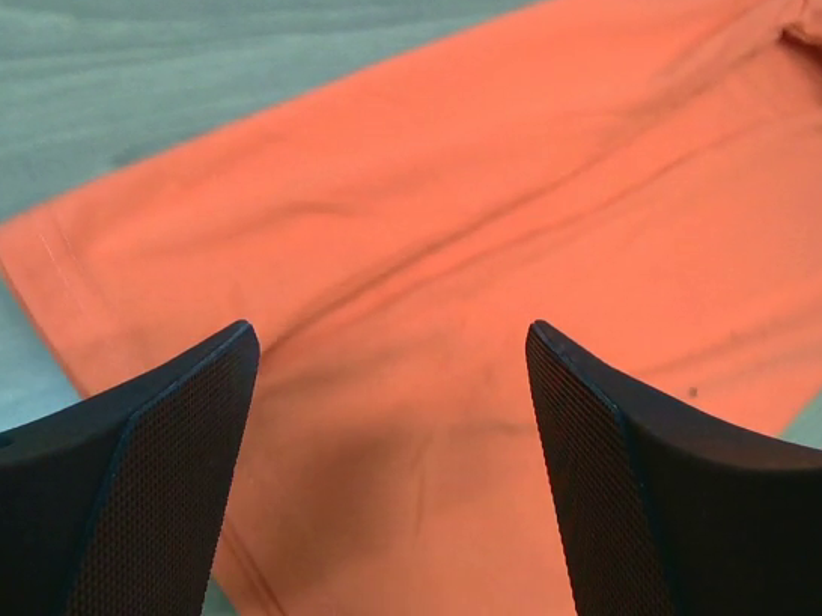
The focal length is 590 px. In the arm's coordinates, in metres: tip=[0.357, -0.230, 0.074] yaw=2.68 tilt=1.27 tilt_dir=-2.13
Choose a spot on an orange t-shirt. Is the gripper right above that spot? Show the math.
Orange t-shirt: pixel (642, 163)
Spot straight below the gripper: (345, 375)
Error right in the image ≈ 0.129 m
Error up in the image ≈ 0.101 m
Image right, in the arm's axes = (cos(yaw), sin(yaw)) = (cos(2.68), sin(2.68)) = (-0.895, 0.445)
Image up, in the arm's axes = (-sin(yaw), cos(yaw)) = (-0.445, -0.895)
Move = error right · image right + error up · image up = 0.129 · (-0.895, 0.445) + 0.101 · (-0.445, -0.895) = (-0.160, -0.033) m
Target = tip + move = (0.357, -0.230) + (-0.160, -0.033) = (0.197, -0.263) m
Length of the move = √((-0.160)² + (-0.033)²) = 0.163 m
Lined up (within 0.02 m)? 0.163 ≥ 0.02, so no
